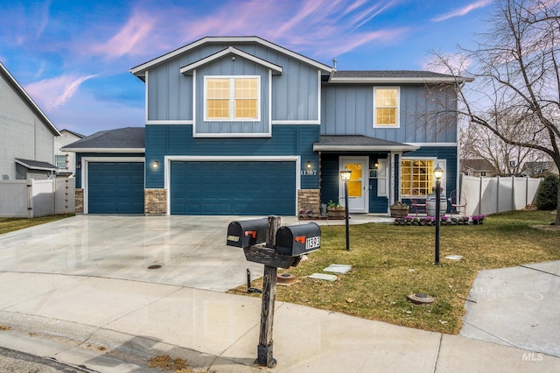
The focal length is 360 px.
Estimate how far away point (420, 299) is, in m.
4.656
